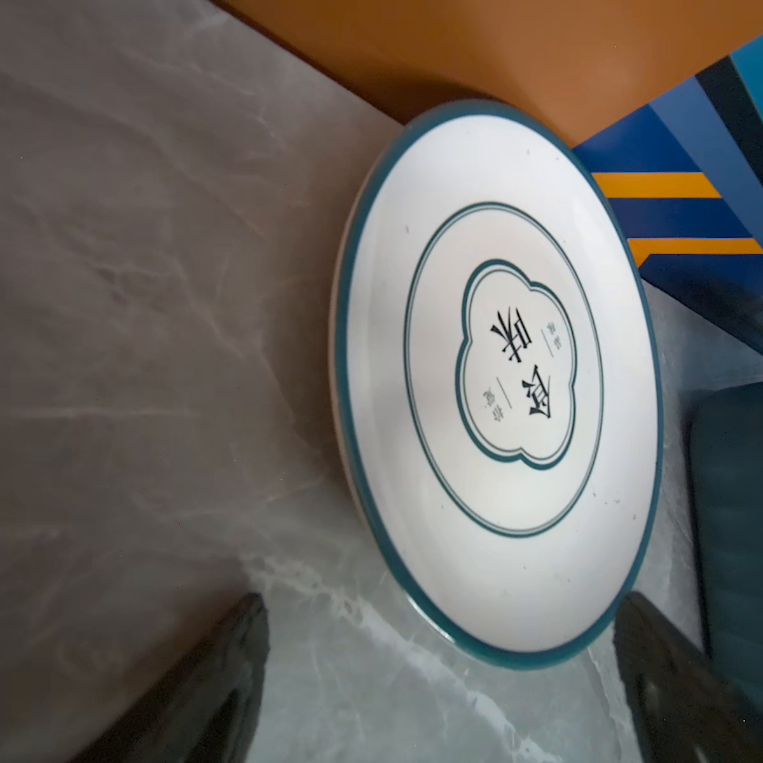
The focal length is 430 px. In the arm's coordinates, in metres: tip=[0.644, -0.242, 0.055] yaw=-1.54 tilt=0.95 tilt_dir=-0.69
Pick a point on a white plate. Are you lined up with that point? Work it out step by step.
White plate: at (498, 395)
Going straight down, the gripper lands at: (413, 604)
Gap right in the picture ~ 0.049 m
Gap up in the picture ~ 0.054 m
Picture right, in the arm's axes = (cos(yaw), sin(yaw)) = (cos(-1.54), sin(-1.54)) = (0.031, -1.000)
Picture up, in the arm's axes = (-sin(yaw), cos(yaw)) = (1.000, 0.031)
Move = gap right * picture right + gap up * picture up = 0.049 * (0.031, -1.000) + 0.054 * (1.000, 0.031) = (0.056, -0.047) m
New position = tip + move = (0.644, -0.242) + (0.056, -0.047) = (0.700, -0.289) m
Distance to move = sqrt(0.056**2 + (-0.047)**2) = 0.073 m
Lined up (within 0.02 m)? 0.073 >= 0.02, so no
